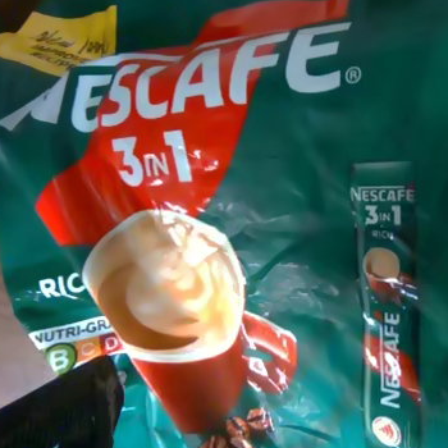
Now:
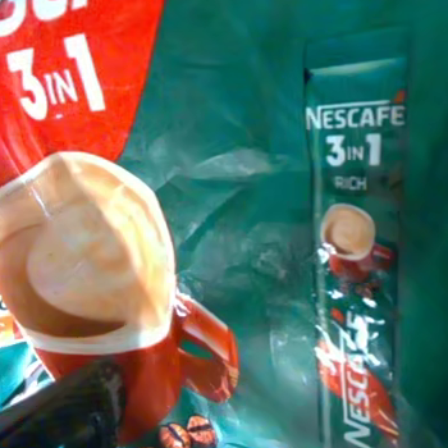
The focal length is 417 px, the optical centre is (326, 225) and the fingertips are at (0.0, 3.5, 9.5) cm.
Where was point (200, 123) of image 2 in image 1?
[270, 194]
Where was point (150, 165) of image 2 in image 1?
[226, 220]
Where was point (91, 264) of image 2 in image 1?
[173, 293]
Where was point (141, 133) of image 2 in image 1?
[221, 199]
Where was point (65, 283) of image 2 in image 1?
[153, 308]
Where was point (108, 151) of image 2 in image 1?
[191, 210]
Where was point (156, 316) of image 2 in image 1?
[224, 331]
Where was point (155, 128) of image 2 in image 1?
[233, 196]
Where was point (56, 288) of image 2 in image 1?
[147, 312]
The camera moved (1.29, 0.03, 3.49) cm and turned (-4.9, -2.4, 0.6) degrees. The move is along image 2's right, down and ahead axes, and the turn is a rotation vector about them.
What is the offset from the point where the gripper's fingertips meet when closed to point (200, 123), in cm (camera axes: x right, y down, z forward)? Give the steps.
In image 1: (270, 194)
Lens distortion: small
Without the rotation = (270, 194) rotated by (4.9, 2.4, -0.6) degrees = (287, 159)
Disparity in x = 287 − 200 = 87 px
Pixels from centre = 287 − 326 = -39 px
Depth = (focal length × move right − pixels from centre × move ahead) ÷ disparity = (417 × 1.29 − (-39) × 3.49) ÷ 87 = (537.93 − (-136.11)) ÷ 87 = 674.04 ÷ 87 = 7.7 cm
Right of the camera = (x − centre x) × depth ÷ focal length = (200 − 326) × 7.7 ÷ 417 = -2.3 cm
Down from the camera = (y − centre y) × depth ÷ focal length = (123 − 225) × 7.7 ÷ 417 = -1.9 cm
Offset = (right, down, depth) − fingertips = (-2.3, -1.9, 7.7) − (0.0, 3.5, 9.5) = (-2.3, -5.4, -1.8) cm
Would the fingertips close on that exact spot? no
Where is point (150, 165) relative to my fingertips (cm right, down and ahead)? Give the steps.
In image 1: (226, 220)
Lens distortion: small
Without the rotation = (226, 220) rotated by (4.9, 2.4, -0.6) degrees = (244, 185)
Disparity in x = 244 − 150 = 94 px
Pixels from centre = 244 − 326 = -82 px
Depth = (focal length × move right − pixels from centre × move ahead) ÷ disparity = (417 × 1.29 − (-82) × 3.49) ÷ 94 = (537.93 − (-286.18)) ÷ 94 = 824.11 ÷ 94 = 8.8 cm
Right of the camera = (x − centre x) × depth ÷ focal length = (150 − 326) × 8.8 ÷ 417 = -3.7 cm
Down from the camera = (y − centre y) × depth ÷ focal length = (165 − 225) × 8.8 ÷ 417 = -1.3 cm
Offset = (right, down, depth) − fingertips = (-3.7, -1.3, 8.8) − (0.0, 3.5, 9.5) = (-3.7, -4.8, -0.7) cm
Would the fingertips close on that exact spot? no
